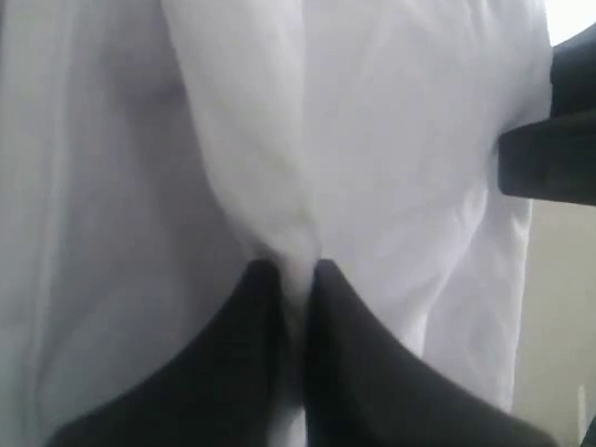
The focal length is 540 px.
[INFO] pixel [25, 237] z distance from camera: 4 in
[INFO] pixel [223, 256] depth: 6 in
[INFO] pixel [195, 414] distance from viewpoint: 3 in
